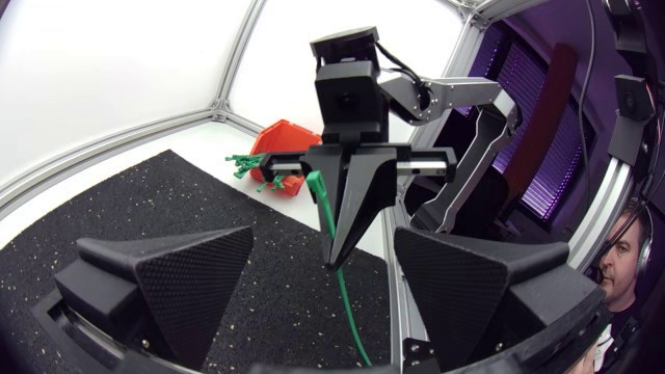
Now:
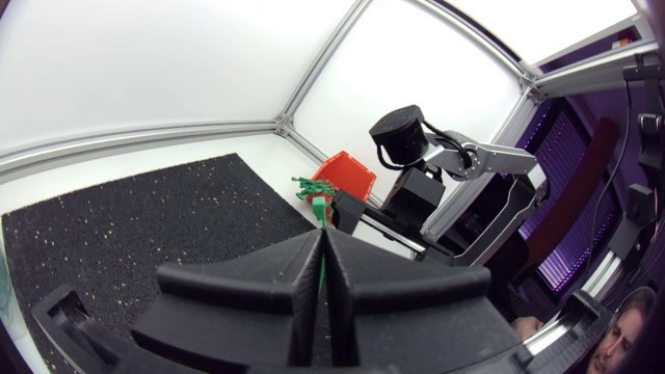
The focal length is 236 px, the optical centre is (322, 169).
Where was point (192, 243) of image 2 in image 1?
hidden
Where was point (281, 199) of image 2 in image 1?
[221, 184]
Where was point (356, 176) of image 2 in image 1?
[301, 141]
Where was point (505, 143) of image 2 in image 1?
[458, 76]
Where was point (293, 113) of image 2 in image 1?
[227, 95]
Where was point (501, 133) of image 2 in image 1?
[449, 67]
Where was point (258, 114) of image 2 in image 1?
[190, 105]
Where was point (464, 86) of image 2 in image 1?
[400, 26]
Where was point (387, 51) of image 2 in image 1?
[309, 8]
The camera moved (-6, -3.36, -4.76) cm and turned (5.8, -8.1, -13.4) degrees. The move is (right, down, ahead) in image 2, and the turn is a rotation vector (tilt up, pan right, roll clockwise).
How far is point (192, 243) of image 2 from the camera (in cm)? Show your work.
Same point in image 1: hidden, so can't triangulate
Depth by eye ~ 31.6 cm
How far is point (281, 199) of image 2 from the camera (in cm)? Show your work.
Same point in image 1: (221, 184)
Lens distortion: too large to triangulate
Depth by eye ~ 55.9 cm
